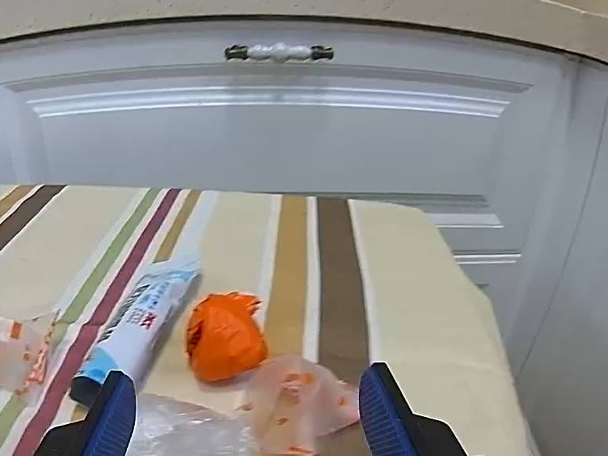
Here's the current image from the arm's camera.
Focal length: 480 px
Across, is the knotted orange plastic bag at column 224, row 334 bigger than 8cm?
No.
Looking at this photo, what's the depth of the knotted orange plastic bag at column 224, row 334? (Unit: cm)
Depth: 22.2cm.
